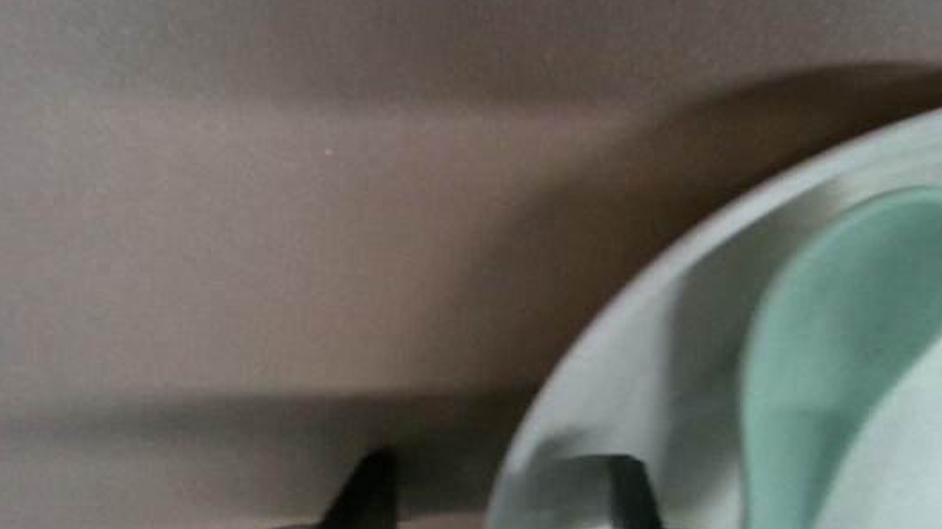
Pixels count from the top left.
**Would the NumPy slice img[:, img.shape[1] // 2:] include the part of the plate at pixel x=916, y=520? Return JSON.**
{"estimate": "yes"}

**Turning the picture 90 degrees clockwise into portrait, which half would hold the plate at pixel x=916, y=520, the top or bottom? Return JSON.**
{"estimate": "bottom"}

